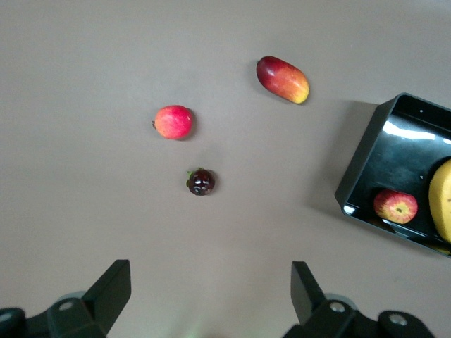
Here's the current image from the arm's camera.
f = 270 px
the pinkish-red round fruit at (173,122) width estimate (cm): 8
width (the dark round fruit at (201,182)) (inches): 2
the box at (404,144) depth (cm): 58
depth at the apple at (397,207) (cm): 53
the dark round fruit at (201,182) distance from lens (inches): 24
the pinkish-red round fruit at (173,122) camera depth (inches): 22
